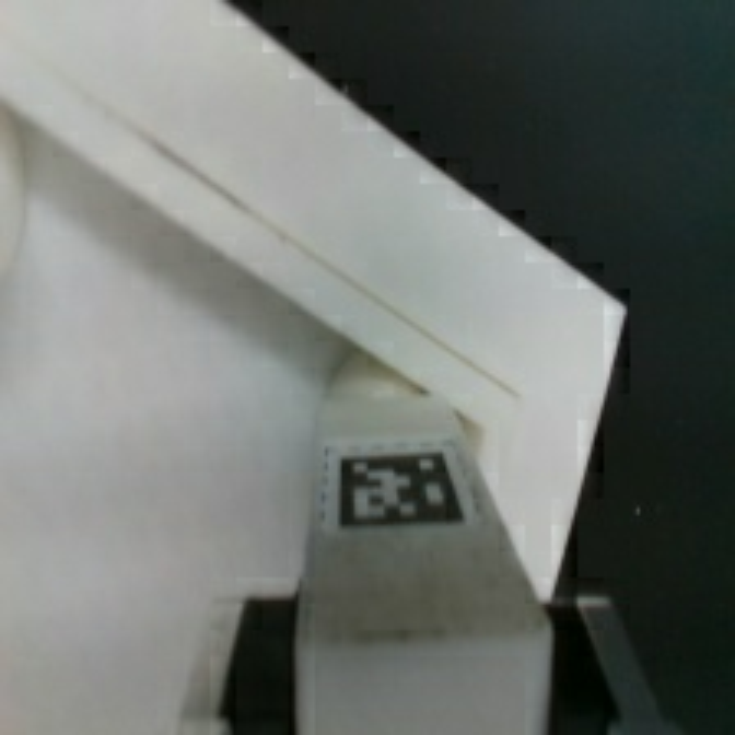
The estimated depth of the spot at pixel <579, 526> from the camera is 17 cm.
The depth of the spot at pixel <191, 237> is 14 cm.
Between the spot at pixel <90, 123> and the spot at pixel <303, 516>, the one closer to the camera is the spot at pixel <90, 123>.
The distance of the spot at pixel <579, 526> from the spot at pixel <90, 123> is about 15 cm.
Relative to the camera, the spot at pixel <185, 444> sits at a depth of 15 cm.
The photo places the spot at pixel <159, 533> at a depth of 15 cm.
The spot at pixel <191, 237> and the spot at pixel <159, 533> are 5 cm apart.
